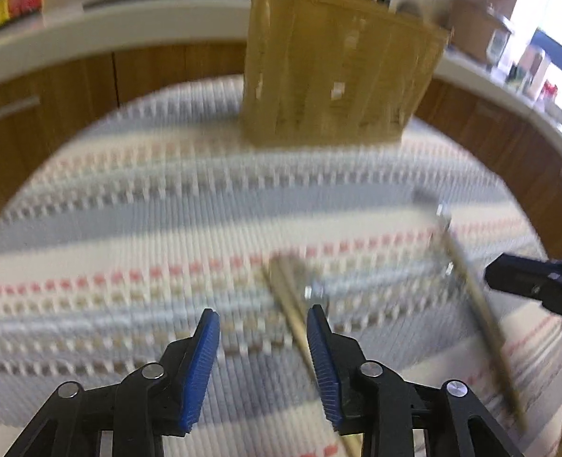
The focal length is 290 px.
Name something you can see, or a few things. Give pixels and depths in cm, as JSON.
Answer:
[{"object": "striped table mat", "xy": [133, 224], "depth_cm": 18.3}]

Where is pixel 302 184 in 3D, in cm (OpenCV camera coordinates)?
(1.8, -3.6, 23.5)

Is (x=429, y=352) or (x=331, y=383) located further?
(x=429, y=352)

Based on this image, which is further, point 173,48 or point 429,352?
point 173,48

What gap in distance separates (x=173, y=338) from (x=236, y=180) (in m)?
0.130

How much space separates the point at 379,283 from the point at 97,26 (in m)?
0.370

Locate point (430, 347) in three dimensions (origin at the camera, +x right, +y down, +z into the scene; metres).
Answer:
(0.103, 0.079, 0.167)

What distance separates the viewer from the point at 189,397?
7.0 centimetres

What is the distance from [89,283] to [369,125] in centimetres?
27.7

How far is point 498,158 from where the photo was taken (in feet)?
2.469

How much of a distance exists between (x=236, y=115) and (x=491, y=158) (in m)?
0.871

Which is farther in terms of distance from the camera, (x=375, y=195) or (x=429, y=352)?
(x=375, y=195)

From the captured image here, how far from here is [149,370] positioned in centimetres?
7.3

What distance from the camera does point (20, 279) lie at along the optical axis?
138mm

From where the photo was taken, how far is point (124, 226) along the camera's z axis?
7.13 inches

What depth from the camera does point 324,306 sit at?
0.172m

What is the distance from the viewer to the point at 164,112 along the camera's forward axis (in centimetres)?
27.0

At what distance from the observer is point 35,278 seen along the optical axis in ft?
0.467
